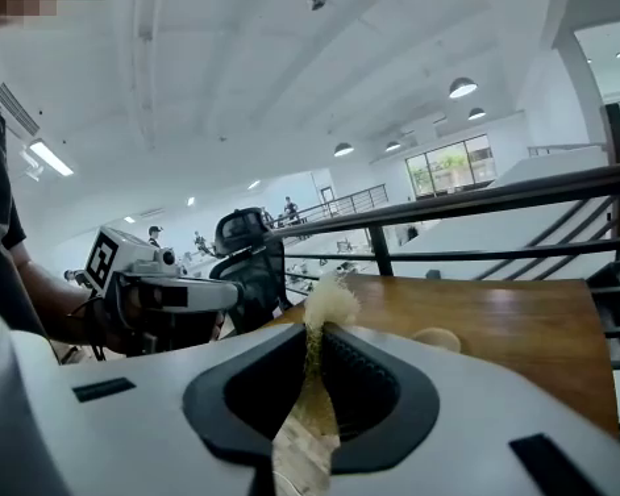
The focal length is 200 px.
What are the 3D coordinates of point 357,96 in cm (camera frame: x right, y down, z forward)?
(118.4, -374.2, 402.7)

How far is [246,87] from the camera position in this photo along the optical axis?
293.7 cm

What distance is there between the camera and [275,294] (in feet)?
3.782

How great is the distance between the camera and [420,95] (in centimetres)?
408.0

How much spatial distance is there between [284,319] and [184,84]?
3771 mm

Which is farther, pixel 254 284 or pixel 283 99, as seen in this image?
pixel 283 99

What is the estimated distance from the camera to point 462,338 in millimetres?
399

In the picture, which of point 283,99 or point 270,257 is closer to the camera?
point 270,257

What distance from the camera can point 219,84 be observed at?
2.601m

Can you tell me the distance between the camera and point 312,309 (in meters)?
0.114

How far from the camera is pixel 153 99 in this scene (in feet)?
6.558

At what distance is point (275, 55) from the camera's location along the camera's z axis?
2356 millimetres

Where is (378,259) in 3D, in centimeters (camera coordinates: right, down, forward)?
(34.0, 6.2, 95.8)

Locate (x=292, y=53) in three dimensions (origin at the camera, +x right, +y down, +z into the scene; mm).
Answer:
(-300, -3204, 2382)

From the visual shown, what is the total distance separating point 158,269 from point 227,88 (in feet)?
13.425

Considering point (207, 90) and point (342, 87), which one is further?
point (342, 87)

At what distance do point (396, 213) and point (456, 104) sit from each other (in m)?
6.362

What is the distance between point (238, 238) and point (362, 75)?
4.568 metres

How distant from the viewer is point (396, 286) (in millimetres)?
755

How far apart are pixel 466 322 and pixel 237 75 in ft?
13.559

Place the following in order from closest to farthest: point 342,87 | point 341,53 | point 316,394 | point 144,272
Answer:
point 316,394
point 144,272
point 341,53
point 342,87

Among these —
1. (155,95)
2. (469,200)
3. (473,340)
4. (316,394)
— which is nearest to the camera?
(316,394)

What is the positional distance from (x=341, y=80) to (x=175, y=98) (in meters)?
3.329
